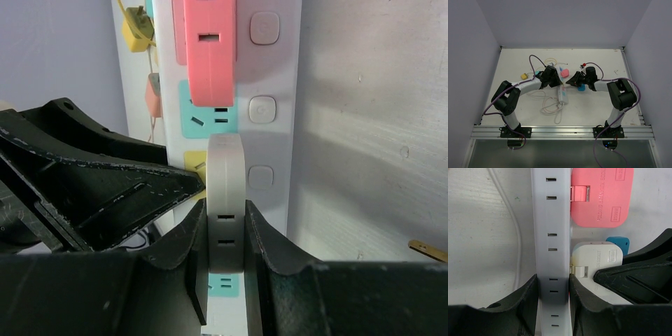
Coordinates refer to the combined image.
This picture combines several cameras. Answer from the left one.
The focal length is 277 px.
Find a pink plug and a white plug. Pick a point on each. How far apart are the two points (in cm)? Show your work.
Pink plug: at (208, 49), depth ~ 10.2 cm
White plug: at (225, 182), depth ~ 11.9 cm
Gap in the image plane ~ 5.0 cm
Depth gap = 11.9 - 10.2 = 1.7 cm
Distance = sqrt(gap in the image plane**2 + depth gap**2) = sqrt(5.0**2 + 1.7**2) = 5.3 cm
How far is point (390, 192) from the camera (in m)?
0.131
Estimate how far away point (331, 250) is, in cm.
17.3
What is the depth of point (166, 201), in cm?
17.4
